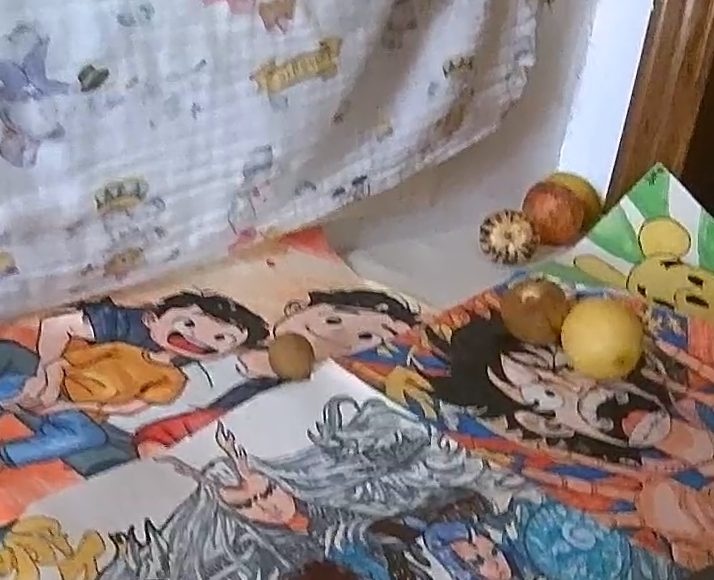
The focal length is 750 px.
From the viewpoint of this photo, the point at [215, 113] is forty-four centimetres away.
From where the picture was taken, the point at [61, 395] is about thirty-eight centimetres away.
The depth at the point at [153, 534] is twenty-nine centimetres.
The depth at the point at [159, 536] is twenty-nine centimetres.
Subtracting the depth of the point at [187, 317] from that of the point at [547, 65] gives twenty-five centimetres.
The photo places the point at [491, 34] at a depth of sixty centimetres.
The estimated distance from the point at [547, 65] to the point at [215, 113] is forty-two centimetres.
